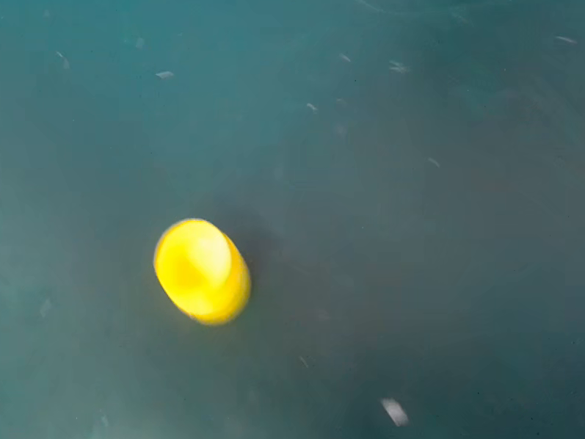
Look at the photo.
Q: Width of the yellow lid seen at (x=201, y=270) greater than 5cm? (Y/N)
A: N
Q: How long is it, the yellow lid seen at (x=201, y=270) (cm)?
A: 4.3cm
